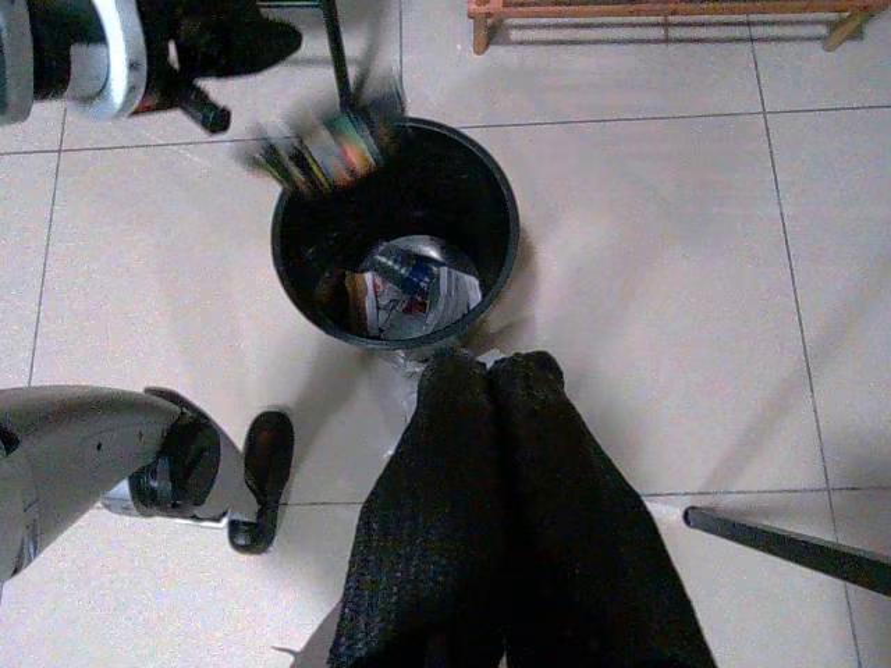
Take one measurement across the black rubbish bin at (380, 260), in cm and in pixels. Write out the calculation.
True size: about 25.1 cm
Edges: (298, 310), (509, 184)
Size in the image = sqrt((509 - 298)^2 + (310 - 184)^2) = 246 px
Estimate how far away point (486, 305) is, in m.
0.564
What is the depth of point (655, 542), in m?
0.064
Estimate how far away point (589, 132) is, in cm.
83.0
